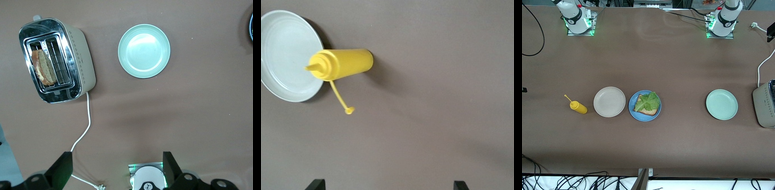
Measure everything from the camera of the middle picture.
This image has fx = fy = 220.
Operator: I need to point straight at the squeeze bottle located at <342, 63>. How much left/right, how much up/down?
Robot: 86 mm left / 105 mm up
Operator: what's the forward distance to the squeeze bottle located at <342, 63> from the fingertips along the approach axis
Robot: about 190 mm
